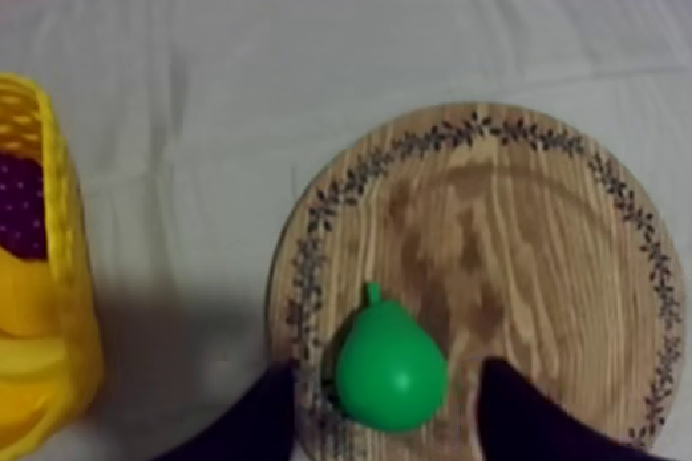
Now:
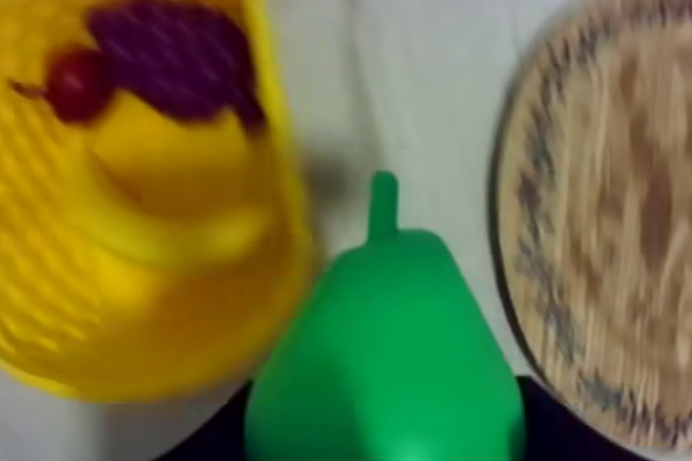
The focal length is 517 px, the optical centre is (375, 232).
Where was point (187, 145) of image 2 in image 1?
[27, 279]
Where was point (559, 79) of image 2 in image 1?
[327, 214]
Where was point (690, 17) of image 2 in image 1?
[466, 139]
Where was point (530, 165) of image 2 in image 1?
[299, 295]
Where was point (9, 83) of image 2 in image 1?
out of view
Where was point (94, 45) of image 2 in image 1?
out of view
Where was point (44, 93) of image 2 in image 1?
out of view
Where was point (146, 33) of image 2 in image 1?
out of view
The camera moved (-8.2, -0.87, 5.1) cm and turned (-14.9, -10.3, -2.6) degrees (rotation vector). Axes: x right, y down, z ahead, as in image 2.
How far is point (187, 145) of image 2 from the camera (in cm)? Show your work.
Same point in image 1: (27, 279)
Lens distortion: too large to triangulate
Estimated depth ≈ 31.5 cm
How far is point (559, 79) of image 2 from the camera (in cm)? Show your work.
Same point in image 1: (327, 214)
Lens distortion: too large to triangulate
Estimated depth ≈ 30.0 cm
